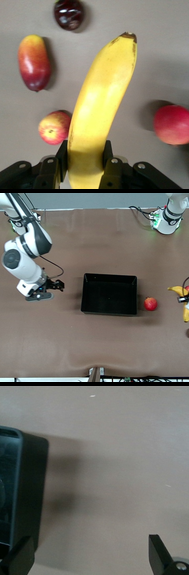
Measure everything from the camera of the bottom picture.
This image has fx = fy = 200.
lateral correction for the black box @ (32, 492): Left.
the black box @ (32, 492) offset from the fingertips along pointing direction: 5.5 in.
